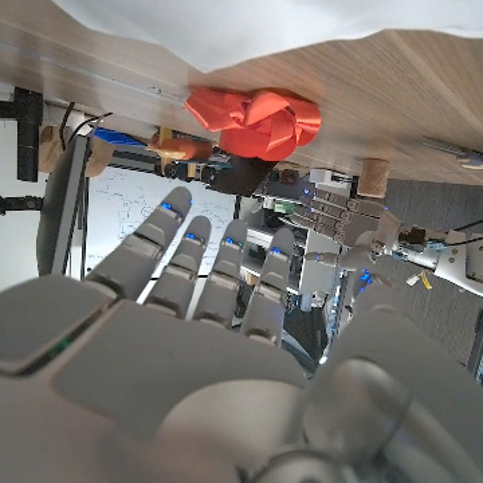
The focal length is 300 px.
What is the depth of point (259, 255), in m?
2.834
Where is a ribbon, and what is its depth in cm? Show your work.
Position in the image: (281, 120)
Edge pixels: (200, 124), (319, 124)
Span in the image = 319 - 200 = 119 px
True span ≈ 15.6 cm
Distance from the camera = focal length * true span / span in the image = 300 * 15.6 / 119 = 39.3 cm
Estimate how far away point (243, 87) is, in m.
0.349
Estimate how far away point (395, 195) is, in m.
2.212
